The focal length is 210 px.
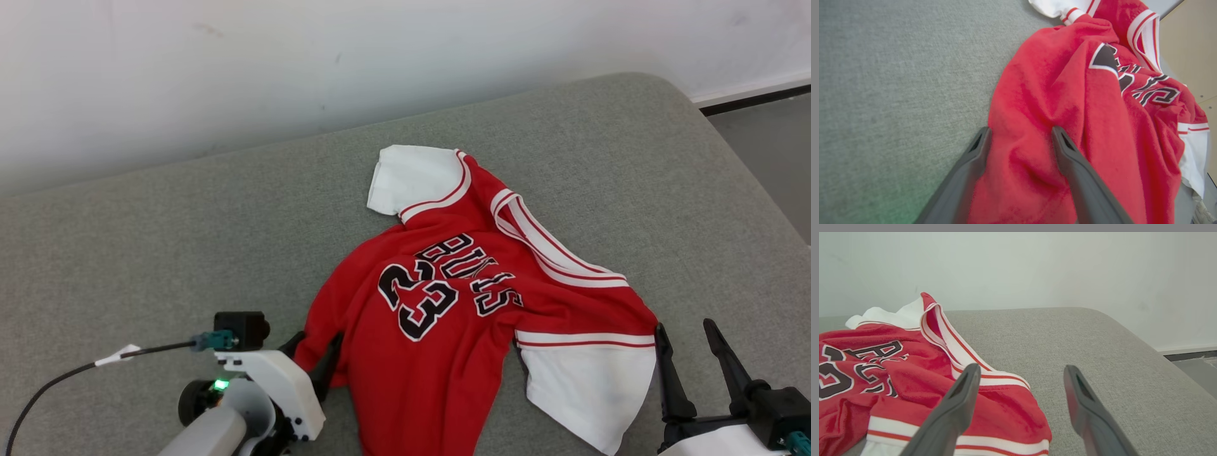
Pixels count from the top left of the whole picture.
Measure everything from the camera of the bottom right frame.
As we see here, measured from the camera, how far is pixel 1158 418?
21.7 centimetres

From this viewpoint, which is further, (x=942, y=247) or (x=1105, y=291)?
(x=1105, y=291)

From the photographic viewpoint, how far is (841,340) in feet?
0.818

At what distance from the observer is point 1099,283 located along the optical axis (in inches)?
25.27

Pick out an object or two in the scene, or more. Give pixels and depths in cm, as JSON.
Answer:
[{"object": "cushion", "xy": [1116, 357], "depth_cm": 30.7}]

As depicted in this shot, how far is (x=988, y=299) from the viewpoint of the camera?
0.608 metres

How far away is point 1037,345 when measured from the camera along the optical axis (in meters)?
0.314

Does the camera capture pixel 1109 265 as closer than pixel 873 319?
No

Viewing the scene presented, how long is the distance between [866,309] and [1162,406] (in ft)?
2.196

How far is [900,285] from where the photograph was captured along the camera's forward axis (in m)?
0.548

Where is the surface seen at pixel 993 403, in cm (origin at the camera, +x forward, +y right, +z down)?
(18.4, -2.1, 5.1)

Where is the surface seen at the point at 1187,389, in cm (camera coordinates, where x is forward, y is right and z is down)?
(26.5, 21.4, 5.8)

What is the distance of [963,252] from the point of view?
531 millimetres

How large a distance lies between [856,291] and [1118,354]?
24.30 inches

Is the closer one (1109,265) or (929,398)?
(929,398)

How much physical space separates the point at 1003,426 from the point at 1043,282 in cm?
50.3

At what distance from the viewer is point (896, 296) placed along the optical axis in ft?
1.840

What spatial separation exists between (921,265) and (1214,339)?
1.145 metres
